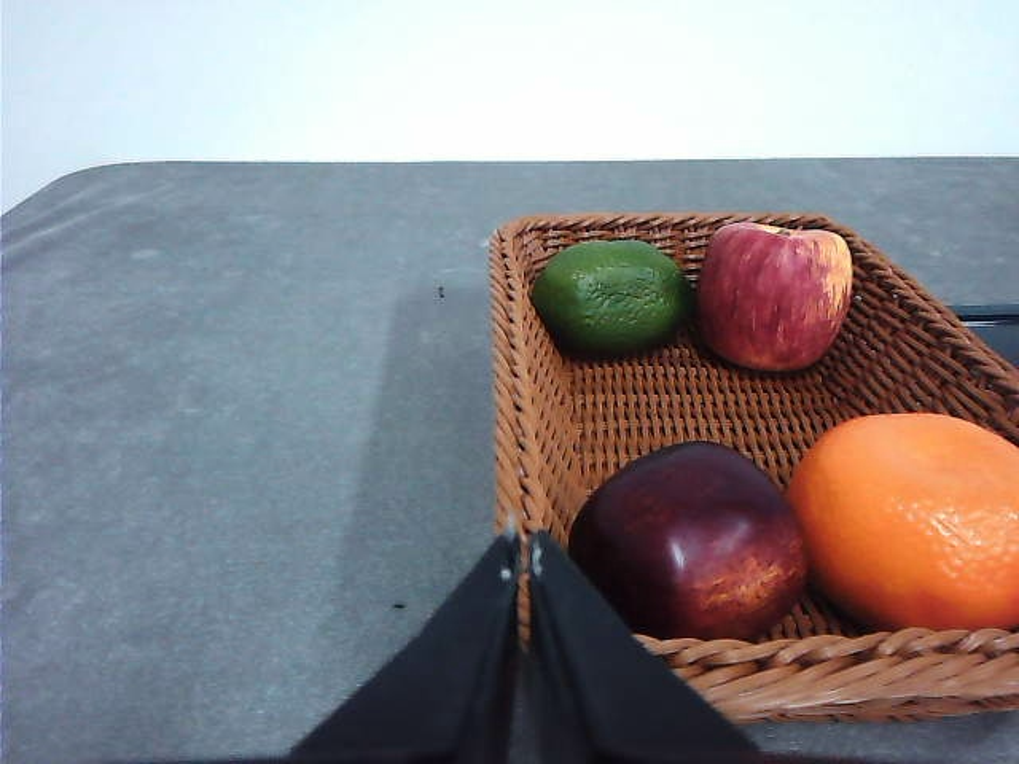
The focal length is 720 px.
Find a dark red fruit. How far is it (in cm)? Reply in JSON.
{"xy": [688, 540], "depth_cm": 19.8}
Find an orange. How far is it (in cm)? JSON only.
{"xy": [911, 519], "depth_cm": 20.6}
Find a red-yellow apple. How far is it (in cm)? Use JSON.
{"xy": [776, 293], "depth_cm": 33.0}
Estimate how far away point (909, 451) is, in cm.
22.4
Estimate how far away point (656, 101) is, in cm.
70.1
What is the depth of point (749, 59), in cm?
68.5
